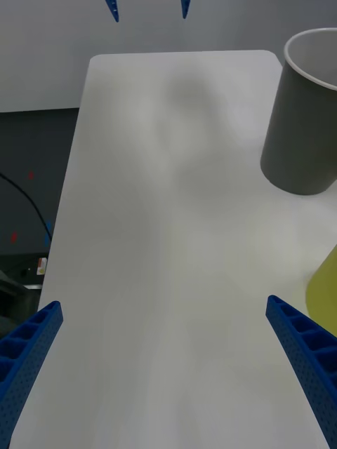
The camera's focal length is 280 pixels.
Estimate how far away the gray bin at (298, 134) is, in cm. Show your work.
Physical span: about 27.9 cm
Opposite edges: (298, 34), (298, 194)
Span in the image = 194 - 34 = 160 px
Depth = focal length * physical span / span in the image = 280 * 27.9 / 160 = 48.8 cm
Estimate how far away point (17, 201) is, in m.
1.532
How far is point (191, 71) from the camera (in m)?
0.840
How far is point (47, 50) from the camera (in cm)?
161.3
